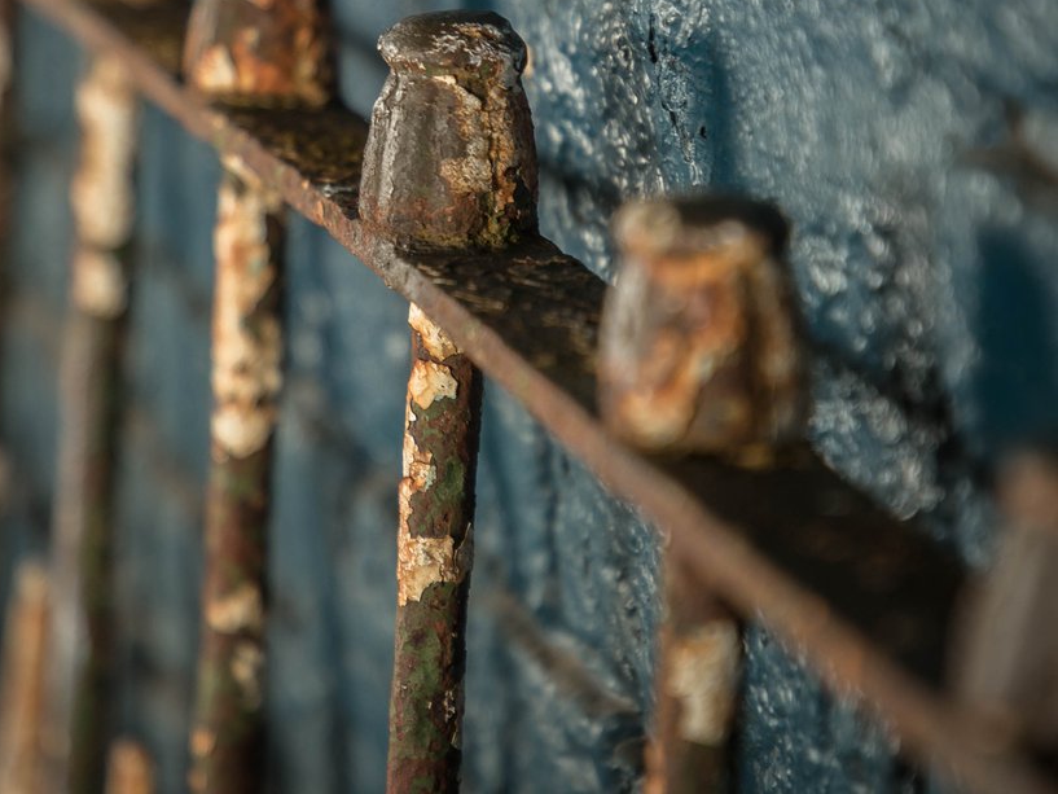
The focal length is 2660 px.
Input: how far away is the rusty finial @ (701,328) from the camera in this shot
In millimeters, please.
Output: The camera is separated from the rusty finial @ (701,328) by 510 millimeters.
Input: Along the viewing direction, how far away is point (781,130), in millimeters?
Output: Seen from the camera, point (781,130) lies at a depth of 588 millimeters.
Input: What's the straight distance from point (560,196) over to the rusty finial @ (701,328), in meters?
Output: Straight-line distance, point (560,196) to the rusty finial @ (701,328): 0.171 meters.
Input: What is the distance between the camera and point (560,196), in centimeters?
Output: The z-distance from the camera to point (560,196) is 67.9 centimeters.
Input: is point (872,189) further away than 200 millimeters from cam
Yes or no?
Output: yes
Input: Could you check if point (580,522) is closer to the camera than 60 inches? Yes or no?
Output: yes
